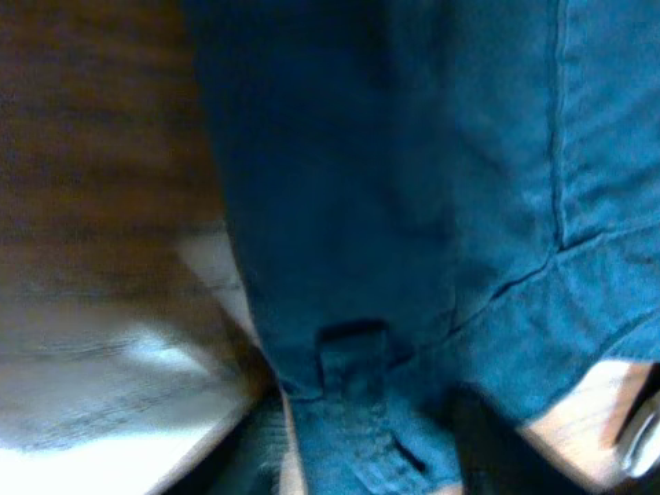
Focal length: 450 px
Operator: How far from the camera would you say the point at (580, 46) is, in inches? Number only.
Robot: 3.5
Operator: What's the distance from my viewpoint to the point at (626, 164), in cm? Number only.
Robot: 11.5
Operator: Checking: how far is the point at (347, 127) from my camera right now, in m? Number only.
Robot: 0.073
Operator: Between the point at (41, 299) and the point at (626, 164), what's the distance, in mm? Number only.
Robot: 135
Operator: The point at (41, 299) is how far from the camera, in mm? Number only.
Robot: 67
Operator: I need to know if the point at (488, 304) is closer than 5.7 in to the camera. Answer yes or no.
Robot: Yes.
